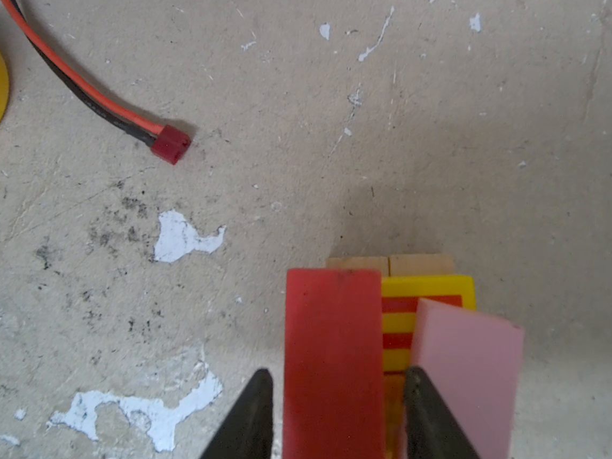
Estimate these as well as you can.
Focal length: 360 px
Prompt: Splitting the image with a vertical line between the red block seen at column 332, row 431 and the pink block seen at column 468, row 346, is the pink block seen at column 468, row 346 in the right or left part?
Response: right

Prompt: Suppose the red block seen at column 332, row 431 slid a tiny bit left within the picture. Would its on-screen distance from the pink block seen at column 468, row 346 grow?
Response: yes

